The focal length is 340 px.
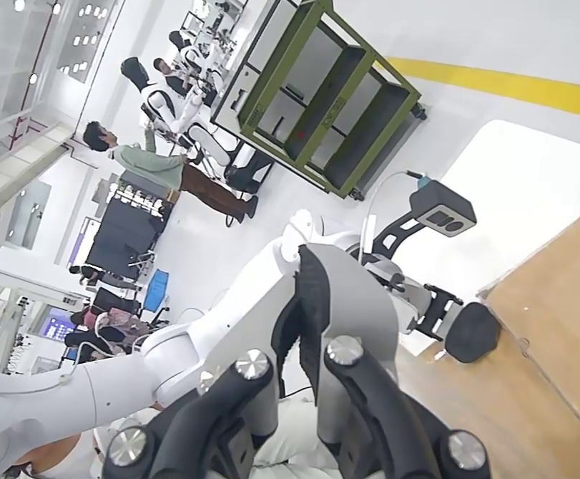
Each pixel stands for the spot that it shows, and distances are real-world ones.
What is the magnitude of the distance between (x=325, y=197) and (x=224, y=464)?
223.4cm

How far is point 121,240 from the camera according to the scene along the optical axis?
5.429 meters

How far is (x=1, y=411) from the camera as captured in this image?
36.7cm

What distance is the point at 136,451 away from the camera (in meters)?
0.066

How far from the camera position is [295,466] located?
0.861 metres

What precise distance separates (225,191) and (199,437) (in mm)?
3186

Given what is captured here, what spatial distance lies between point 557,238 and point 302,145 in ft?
5.077

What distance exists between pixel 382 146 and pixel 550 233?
4.557ft

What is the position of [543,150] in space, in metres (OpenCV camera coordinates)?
(0.384, -0.137, 0.495)

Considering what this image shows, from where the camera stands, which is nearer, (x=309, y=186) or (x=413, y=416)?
(x=413, y=416)

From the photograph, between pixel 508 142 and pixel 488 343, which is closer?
pixel 488 343

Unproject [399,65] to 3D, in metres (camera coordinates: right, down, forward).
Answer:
(0.657, -1.061, 2.105)

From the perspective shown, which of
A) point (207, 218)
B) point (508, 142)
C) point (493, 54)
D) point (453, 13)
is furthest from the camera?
point (207, 218)

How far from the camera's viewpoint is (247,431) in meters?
0.078

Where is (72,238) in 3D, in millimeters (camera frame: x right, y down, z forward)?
(-3776, -21, 6016)

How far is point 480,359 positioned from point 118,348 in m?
3.821

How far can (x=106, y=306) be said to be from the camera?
3.882 metres

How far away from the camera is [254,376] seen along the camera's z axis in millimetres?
78

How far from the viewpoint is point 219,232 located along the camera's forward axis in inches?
151.01

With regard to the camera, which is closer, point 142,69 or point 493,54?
point 493,54

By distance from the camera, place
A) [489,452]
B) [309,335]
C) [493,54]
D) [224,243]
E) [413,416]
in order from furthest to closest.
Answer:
1. [224,243]
2. [493,54]
3. [489,452]
4. [309,335]
5. [413,416]

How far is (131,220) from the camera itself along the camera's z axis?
5.471 m

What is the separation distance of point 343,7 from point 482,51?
7.470 feet
